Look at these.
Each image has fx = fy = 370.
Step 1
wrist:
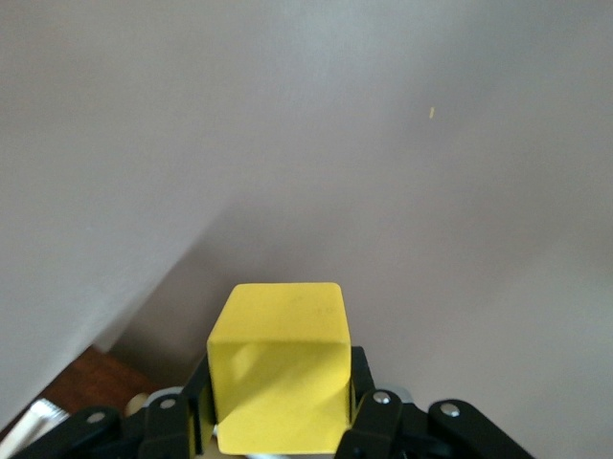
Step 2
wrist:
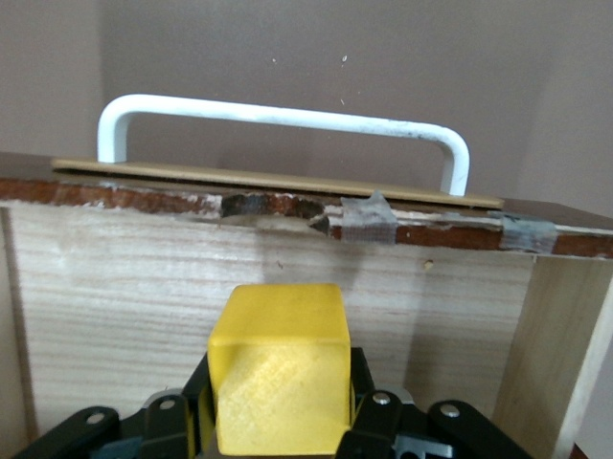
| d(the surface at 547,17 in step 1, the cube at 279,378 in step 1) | 0.46m |
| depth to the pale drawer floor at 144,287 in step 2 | 0.21m |
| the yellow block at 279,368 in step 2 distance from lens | 0.13m |
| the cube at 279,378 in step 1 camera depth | 0.12m |
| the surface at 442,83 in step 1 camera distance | 0.40m |
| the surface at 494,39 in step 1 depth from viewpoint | 0.39m |
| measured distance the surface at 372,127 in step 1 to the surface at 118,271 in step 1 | 0.34m |
